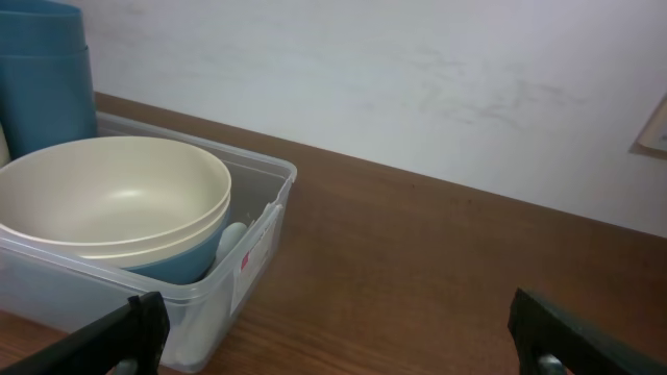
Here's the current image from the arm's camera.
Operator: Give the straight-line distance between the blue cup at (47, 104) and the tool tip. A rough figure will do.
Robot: Approx. 322mm.
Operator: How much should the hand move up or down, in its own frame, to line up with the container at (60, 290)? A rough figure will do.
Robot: Down 75mm.
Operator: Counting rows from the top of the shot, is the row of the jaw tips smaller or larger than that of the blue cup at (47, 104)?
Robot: Larger.
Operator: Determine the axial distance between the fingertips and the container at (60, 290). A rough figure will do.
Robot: Approx. 91mm.
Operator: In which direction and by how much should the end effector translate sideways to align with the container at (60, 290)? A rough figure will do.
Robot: Left 169mm.
